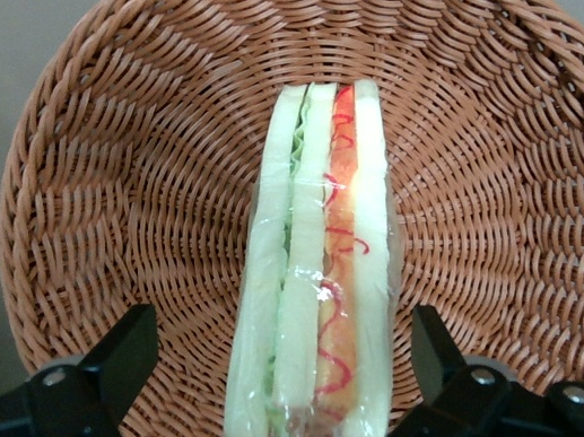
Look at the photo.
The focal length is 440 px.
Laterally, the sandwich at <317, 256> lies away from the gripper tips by 1 centimeter right.
